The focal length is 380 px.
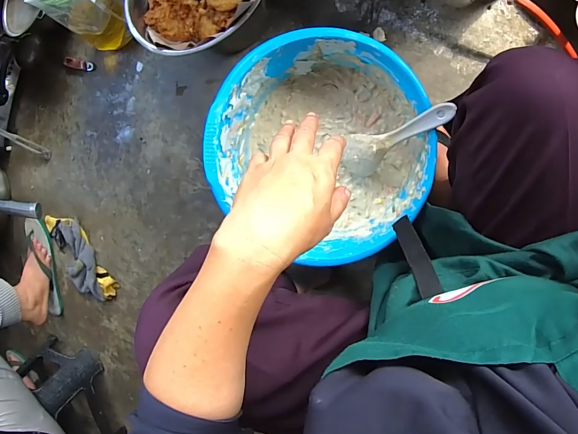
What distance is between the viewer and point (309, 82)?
20.57 inches

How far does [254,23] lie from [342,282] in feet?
1.844

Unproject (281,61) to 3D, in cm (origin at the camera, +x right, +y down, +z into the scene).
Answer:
(-1.8, -20.4, 47.6)

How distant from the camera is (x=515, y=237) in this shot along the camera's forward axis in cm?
31.9

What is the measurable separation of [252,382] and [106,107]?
0.721 m

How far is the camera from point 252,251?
0.838 feet

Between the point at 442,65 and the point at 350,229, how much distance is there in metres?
0.377

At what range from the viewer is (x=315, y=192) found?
0.286m

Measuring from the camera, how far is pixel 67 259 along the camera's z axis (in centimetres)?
88.6

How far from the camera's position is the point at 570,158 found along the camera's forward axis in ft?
0.817

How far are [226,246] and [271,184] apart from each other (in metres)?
0.060

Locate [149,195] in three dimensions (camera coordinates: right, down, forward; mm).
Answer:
(-312, -38, 797)

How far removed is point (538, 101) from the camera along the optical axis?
242mm

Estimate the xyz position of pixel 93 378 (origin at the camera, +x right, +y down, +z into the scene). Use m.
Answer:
(-0.584, 0.454, 0.897)

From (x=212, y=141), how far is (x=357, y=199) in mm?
220

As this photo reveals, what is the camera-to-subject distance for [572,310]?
0.191m

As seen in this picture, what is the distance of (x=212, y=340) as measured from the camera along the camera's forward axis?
25.7 cm
